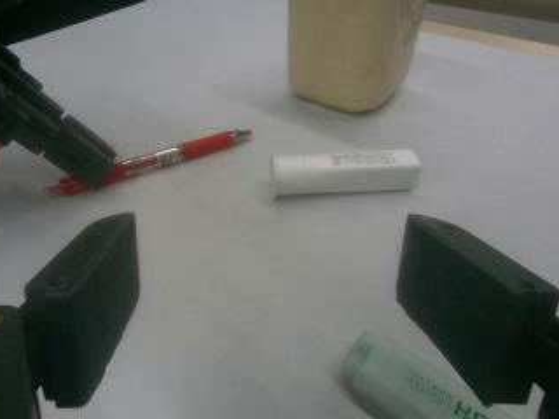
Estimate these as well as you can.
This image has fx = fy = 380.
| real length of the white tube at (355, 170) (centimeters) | 9 |
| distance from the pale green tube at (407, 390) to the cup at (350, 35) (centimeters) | 22 |
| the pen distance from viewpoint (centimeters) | 28 |
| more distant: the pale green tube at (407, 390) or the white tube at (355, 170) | white tube |
